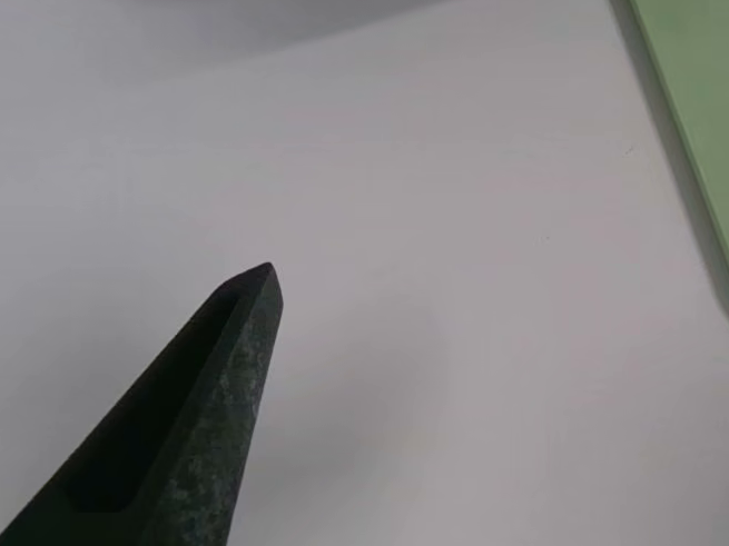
Operator: Depth of the point at <65, 195> from the viewer? No need to be exact.
Robot: 15 inches
Operator: Give me the range from the camera to the point at <541, 67>. No need to be exact.
Robot: 14 inches
Operator: Does the point at <178, 5> fall at a range of less than 9 inches from the camera?
Robot: No
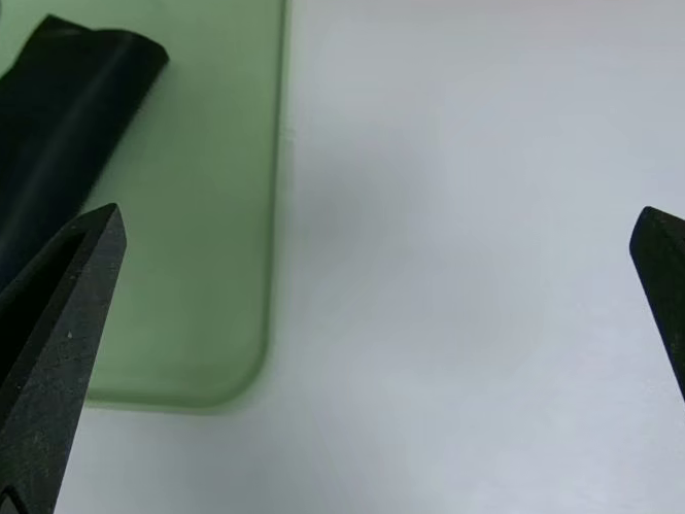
Operator: Depth of the point at <175, 139> from the viewer? No need to be exact.
Robot: 13 inches
Operator: Give me the range from the camera to the point at <35, 63>. No need to be exact.
Robot: 12 inches
Operator: Does the point at <241, 13> fall at a range of less than 6 inches from the camera?
Robot: No
